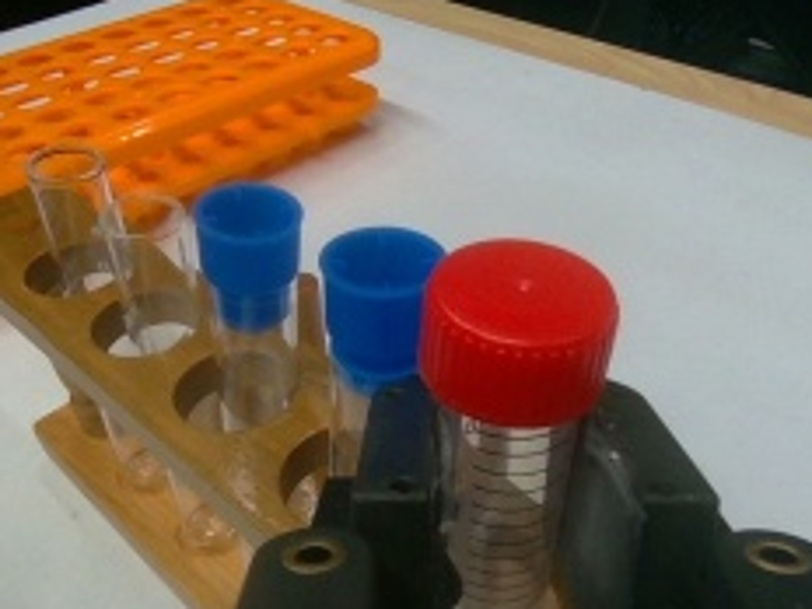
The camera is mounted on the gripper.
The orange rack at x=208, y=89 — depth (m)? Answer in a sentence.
I'd estimate 0.331 meters.
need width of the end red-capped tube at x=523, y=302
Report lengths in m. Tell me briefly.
Approximately 0.016 meters.
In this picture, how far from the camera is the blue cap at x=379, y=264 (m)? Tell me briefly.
Estimated at 0.084 meters.
